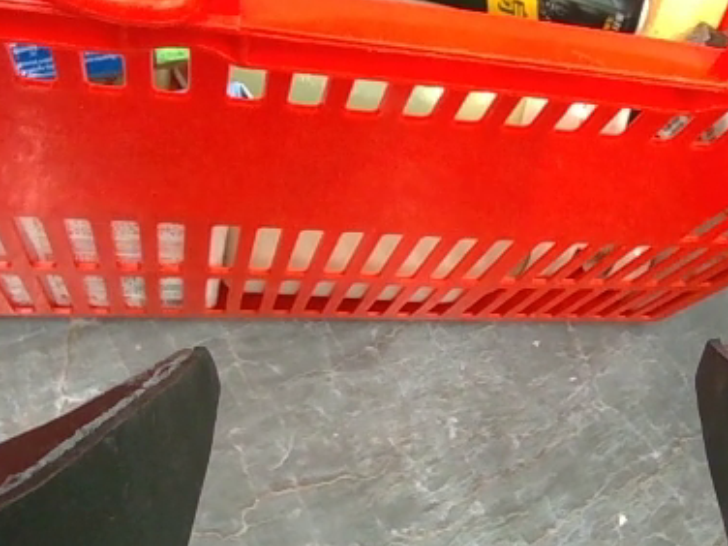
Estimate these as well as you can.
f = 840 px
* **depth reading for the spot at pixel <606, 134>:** 243 mm
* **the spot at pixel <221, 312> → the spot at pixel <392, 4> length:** 221 mm
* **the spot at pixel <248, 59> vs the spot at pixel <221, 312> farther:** The spot at pixel <221, 312>
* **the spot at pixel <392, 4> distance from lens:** 185 mm
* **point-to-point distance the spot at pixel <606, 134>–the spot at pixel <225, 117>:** 110 mm
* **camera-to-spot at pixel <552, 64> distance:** 193 mm
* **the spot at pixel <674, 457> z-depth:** 415 mm
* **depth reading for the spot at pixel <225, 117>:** 226 mm
